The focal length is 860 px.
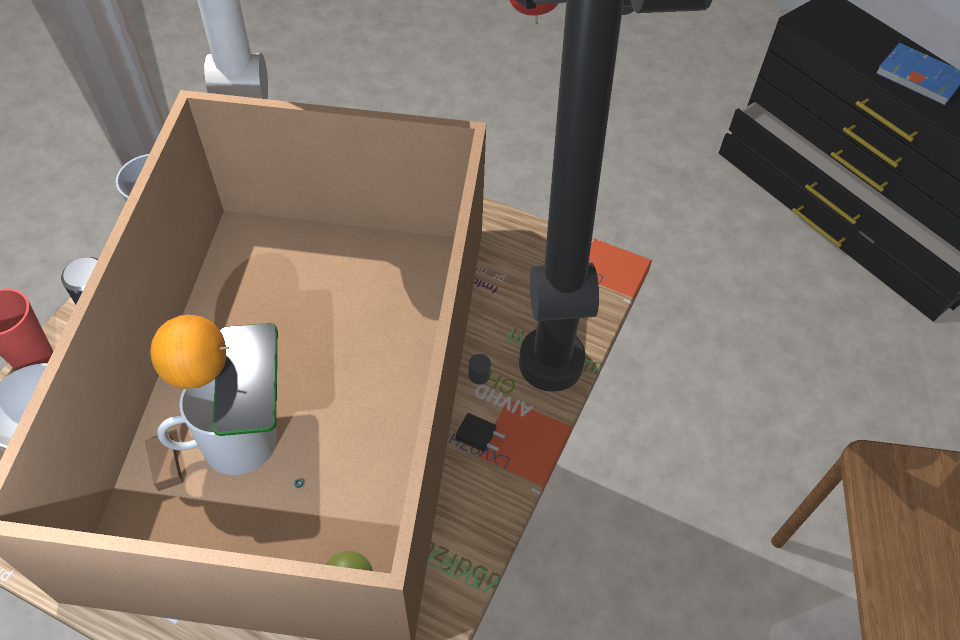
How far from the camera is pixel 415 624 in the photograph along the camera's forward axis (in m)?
0.94

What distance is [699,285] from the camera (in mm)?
2352

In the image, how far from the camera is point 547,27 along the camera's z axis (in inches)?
116.92

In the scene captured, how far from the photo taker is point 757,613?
185.4cm

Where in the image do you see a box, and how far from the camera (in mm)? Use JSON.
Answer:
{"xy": [163, 464], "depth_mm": 1034}

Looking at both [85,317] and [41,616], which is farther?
[41,616]

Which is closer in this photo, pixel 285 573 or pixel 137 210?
pixel 285 573

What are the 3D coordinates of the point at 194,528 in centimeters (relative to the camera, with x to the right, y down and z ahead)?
(-33.4, 24.4, 101.3)

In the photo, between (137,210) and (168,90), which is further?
(168,90)

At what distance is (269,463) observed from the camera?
41.81 inches

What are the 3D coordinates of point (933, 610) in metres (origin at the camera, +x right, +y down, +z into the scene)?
(0.738, 0.473, 1.407)

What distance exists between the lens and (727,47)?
2932 mm

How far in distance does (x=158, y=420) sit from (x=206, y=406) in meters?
0.08

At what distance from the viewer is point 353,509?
1031mm

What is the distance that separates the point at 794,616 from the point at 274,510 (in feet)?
4.26

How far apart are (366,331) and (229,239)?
0.26 metres

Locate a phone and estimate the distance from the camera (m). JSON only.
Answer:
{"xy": [247, 381], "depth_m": 0.993}

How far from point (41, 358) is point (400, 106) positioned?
1.80 m

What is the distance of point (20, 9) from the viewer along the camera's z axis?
2954mm
